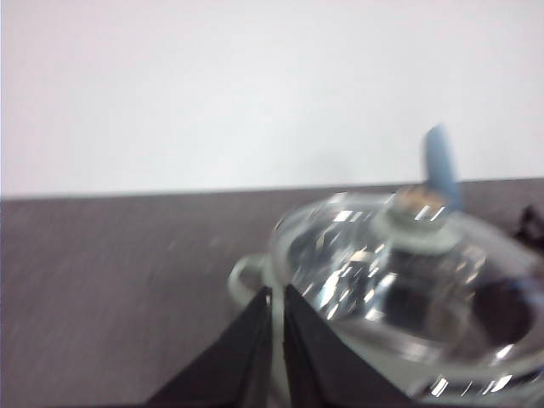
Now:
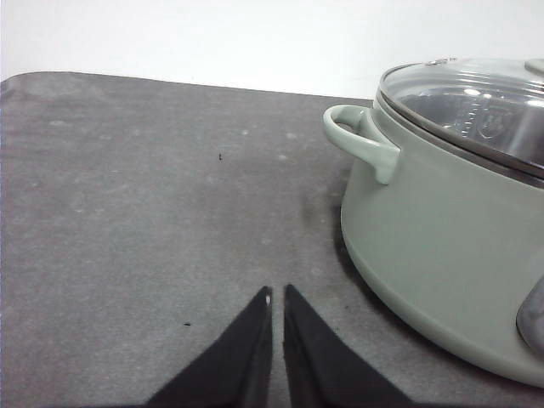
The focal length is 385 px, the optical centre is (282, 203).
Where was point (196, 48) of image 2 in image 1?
[117, 165]
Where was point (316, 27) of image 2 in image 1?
[226, 137]
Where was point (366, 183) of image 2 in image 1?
hidden
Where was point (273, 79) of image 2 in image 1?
[193, 182]
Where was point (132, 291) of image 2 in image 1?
out of view
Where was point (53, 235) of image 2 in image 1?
out of view
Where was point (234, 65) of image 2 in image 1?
[155, 175]
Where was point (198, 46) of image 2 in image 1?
[118, 163]
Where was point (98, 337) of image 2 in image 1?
out of view
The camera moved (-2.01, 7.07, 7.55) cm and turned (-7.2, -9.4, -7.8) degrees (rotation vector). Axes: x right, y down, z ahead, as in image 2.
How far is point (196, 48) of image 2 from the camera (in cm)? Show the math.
Match in image 1: (117, 165)
Lens distortion: small
With the camera's turn undone = (117, 165) rotated by (7.2, 9.4, 7.8) degrees = (194, 101)
Shift in y = 101 - 48 = 53 px
Pixels from centre = 101 - 203 = -102 px
Depth = (focal length · move down - pixels from centre · move ahead) / shift = (385 · 7.07 - (-102) · 7.55) / 53 = (2721.95 - (-770.1)) / 53 = 3492.05 / 53 = 65.9 cm
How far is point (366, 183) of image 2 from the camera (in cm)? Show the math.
Match in image 1: hidden, so can't triangulate
Depth by eye ≈ 26.1 cm
